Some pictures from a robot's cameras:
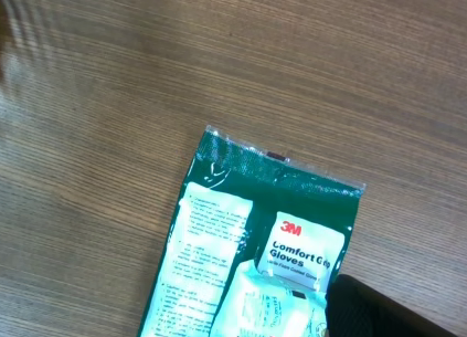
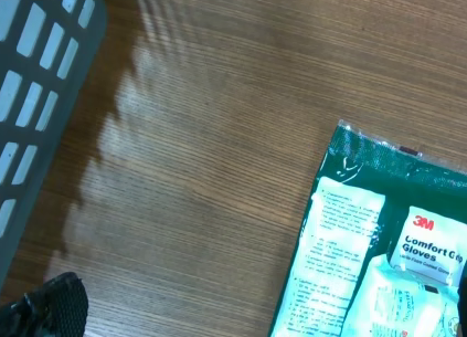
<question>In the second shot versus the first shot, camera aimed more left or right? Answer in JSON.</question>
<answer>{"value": "left"}</answer>
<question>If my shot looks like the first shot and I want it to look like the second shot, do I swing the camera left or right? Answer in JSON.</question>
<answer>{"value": "left"}</answer>
